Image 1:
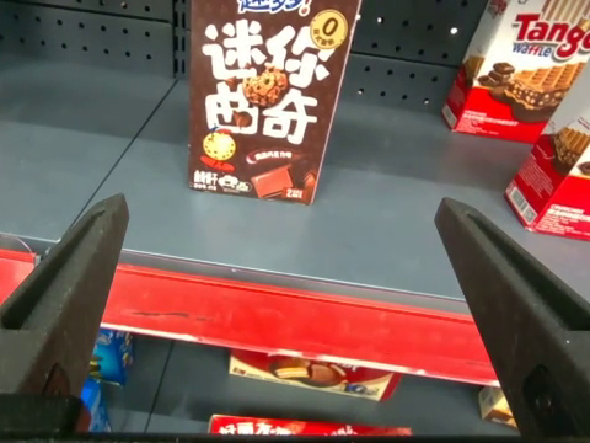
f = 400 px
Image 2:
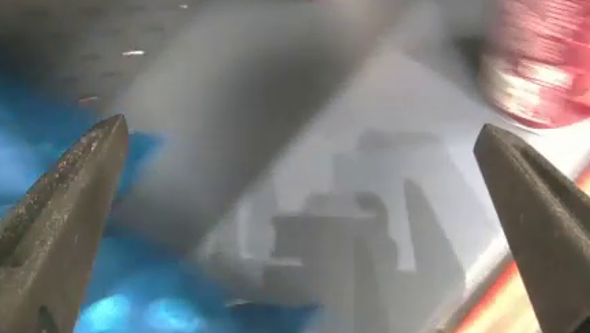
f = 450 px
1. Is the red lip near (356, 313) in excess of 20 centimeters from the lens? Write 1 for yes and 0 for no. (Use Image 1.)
1
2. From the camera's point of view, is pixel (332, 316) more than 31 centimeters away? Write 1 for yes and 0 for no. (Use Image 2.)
0
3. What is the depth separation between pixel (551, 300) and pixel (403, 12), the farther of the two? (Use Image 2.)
20.5 centimeters
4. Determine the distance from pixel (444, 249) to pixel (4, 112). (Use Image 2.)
23.0 centimeters
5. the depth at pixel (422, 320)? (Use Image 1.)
23.8 centimeters
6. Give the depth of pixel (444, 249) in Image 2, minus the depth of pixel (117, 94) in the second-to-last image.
-15.9 centimeters
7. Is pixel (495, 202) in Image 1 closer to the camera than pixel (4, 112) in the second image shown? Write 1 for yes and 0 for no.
0
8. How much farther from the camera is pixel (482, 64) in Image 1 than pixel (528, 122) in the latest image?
16.3 centimeters
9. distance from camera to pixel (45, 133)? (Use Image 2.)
23.1 centimeters
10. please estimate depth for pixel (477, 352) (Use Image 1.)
24.5 centimeters
